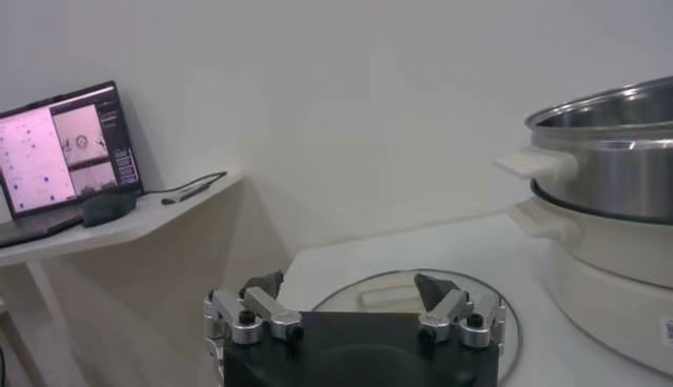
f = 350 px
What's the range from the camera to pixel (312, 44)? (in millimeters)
Around 680 mm.
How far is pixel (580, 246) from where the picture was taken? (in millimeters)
Somewhere near 313 mm.
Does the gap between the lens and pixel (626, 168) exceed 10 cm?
yes
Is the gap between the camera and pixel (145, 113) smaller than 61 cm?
no
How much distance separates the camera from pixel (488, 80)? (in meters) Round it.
0.65 m, roughly.
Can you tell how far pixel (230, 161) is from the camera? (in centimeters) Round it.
Roughly 77 cm from the viewpoint.
